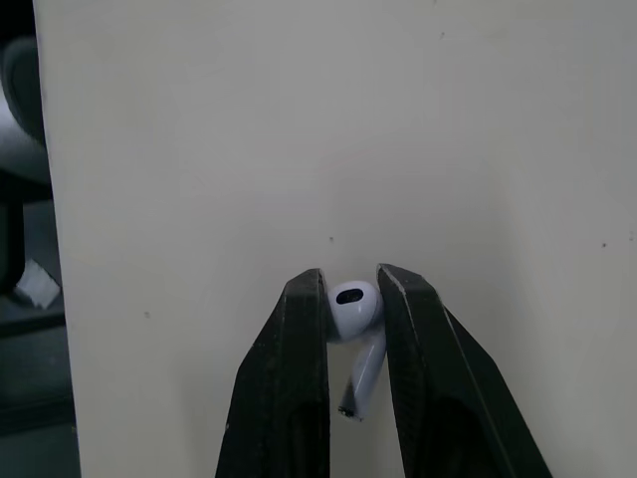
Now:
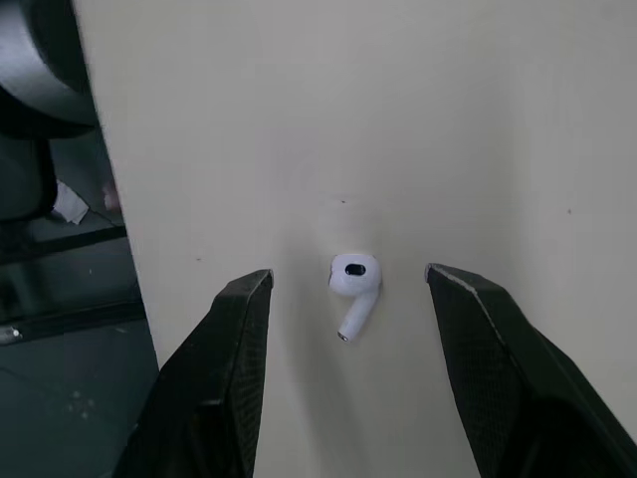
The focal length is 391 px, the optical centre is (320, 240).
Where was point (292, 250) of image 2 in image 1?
hidden
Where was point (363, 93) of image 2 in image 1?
[368, 152]
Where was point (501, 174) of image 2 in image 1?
[522, 242]
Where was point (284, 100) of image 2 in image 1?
[281, 157]
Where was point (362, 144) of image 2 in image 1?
[367, 207]
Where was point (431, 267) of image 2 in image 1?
on the gripper
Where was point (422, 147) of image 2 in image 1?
[434, 212]
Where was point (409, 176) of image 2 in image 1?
[420, 243]
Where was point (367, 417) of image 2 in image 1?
out of view
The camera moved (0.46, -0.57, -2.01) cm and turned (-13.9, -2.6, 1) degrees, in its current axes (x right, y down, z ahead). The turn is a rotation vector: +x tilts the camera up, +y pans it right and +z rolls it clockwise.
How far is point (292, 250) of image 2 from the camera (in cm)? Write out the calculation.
Same point in image 1: hidden, so can't triangulate
Depth ≈ 13.7 cm
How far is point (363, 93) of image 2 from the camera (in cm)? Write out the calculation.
Same point in image 1: (368, 152)
Lens distortion: small
With the camera's turn undone = (368, 152) rotated by (13.9, 2.6, -1) degrees = (389, 42)
Disparity in y = 42 - 93 = -51 px
Pixels from centre = 42 - 240 = -198 px
Depth = (focal length * move down - pixels from centre * move ahead) / disparity = (391 * (-0.57) - (-198) * (-2.01)) / (-51) = (-222.87 - 397.98) / (-51) = -620.85 / (-51) = 12.2 cm
